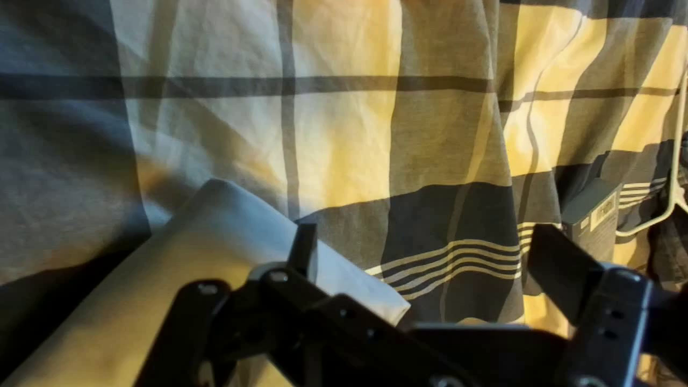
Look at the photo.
### The spot at pixel (260, 147) is how far from the camera, in m? Tell me briefly.
Approximately 0.215 m.

### Tell me how far into the scene the point at pixel (215, 247) sits, measured from the camera. Answer in m. Tell me briefly.
Depth: 0.166 m.

### Report the depth value at the spot at pixel (337, 29). Answer in m. Tell me briefly.
That's 0.222 m.

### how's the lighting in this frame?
It's uneven, with warm yellow patches of light and deep shadows.

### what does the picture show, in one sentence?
A black gripper in front of rumpled checked fabric in grey, yellow and dark tones, with a plain pale cloth-like item at lower left and a light cable at the right.

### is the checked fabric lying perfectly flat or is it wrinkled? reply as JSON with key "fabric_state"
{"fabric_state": "wrinkled"}

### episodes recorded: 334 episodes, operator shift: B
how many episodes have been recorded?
334 episodes have been recorded.

